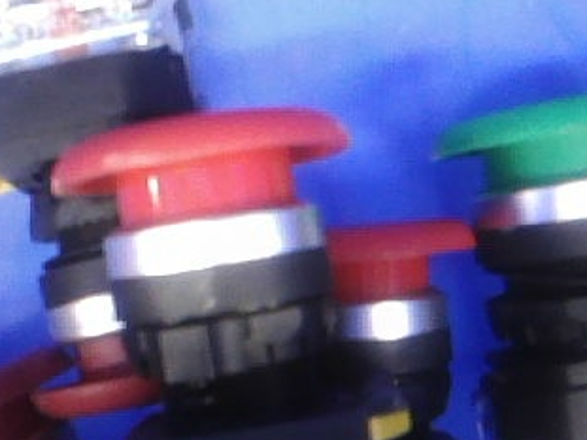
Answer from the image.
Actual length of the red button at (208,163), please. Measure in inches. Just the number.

1.5

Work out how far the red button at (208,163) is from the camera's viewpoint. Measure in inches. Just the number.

4.3

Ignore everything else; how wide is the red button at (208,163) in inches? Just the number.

0.5

